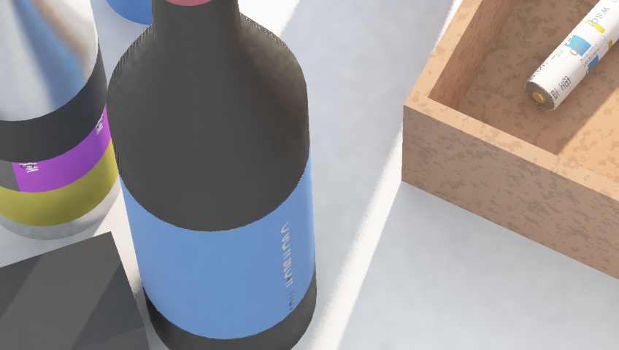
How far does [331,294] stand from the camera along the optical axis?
3.561ft

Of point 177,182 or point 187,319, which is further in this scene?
point 187,319

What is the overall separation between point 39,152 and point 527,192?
0.690 feet

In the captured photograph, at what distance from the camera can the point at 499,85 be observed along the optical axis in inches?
44.31

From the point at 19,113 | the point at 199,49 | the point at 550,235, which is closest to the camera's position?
the point at 199,49

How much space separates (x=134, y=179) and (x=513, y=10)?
285 millimetres

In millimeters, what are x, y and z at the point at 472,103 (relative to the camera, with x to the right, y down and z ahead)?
(75, -33, 1122)

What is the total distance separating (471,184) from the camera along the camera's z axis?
1076mm

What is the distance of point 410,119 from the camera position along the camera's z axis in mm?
1051

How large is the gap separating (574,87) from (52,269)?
0.834 feet

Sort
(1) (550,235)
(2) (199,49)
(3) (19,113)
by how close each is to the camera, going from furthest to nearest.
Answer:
1. (1) (550,235)
2. (3) (19,113)
3. (2) (199,49)

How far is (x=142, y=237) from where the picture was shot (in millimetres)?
973

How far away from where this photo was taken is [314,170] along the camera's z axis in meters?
1.11

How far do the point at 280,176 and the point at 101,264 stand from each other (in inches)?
6.00

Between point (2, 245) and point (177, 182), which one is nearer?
point (177, 182)

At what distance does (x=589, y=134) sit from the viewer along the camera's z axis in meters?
1.11

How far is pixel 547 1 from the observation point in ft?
3.75

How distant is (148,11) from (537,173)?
0.21 metres

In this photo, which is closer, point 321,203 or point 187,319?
point 187,319

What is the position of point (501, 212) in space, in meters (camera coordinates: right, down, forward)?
(0.085, 0.017, 1.086)

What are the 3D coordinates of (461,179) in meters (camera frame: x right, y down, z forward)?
(0.067, 0.002, 1.076)

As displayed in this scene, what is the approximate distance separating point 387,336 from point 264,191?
178 mm

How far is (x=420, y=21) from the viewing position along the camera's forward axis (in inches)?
45.06
